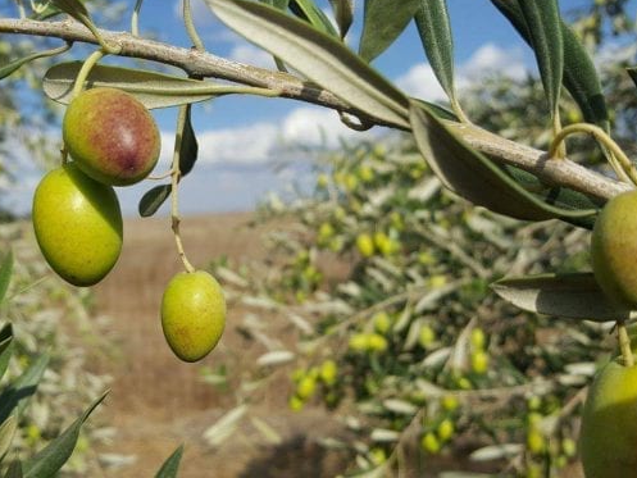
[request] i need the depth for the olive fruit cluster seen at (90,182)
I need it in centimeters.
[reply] About 27.8 cm
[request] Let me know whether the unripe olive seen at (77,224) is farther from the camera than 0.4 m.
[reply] Nope
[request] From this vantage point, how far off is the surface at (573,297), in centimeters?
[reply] About 24.8 cm
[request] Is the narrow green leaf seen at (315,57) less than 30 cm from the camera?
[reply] Yep
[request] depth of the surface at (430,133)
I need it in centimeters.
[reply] About 21.7 cm
